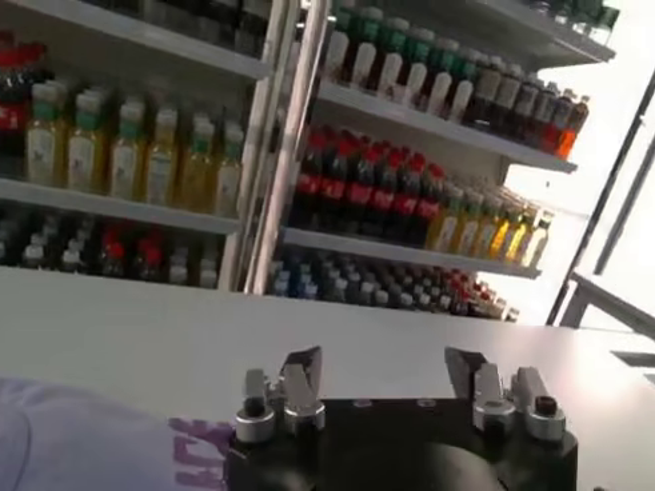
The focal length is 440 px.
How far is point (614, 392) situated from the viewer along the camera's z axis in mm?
570

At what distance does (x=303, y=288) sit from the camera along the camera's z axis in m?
1.185

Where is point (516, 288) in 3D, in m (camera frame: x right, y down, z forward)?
(0.798, 0.183, 1.795)

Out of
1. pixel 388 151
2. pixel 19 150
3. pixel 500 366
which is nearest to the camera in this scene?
pixel 500 366

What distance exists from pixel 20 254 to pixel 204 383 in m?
0.862

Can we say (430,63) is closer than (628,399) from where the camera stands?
No

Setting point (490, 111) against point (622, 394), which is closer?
point (622, 394)

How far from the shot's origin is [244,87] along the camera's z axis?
50.99 inches

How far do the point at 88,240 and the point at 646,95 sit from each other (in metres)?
1.531

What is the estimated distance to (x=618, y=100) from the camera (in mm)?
1974

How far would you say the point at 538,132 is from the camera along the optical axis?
1272mm

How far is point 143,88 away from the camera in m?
1.193

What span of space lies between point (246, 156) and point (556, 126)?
91.8 cm

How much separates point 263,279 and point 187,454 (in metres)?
0.702

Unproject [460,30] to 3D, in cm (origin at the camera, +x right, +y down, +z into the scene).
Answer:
(42.8, -68.8, 138.6)

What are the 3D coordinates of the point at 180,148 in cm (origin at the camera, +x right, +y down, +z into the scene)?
(-32.8, -21.7, 101.7)

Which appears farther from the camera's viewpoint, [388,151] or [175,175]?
[388,151]

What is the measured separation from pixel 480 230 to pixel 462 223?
7.2 centimetres

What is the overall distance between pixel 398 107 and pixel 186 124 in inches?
19.89

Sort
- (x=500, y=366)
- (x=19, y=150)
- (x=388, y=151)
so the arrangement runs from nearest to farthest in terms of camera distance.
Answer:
1. (x=500, y=366)
2. (x=19, y=150)
3. (x=388, y=151)

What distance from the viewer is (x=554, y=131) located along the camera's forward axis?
1.279 metres

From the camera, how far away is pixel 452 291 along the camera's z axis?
4.464ft

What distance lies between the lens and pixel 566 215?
56.28 inches
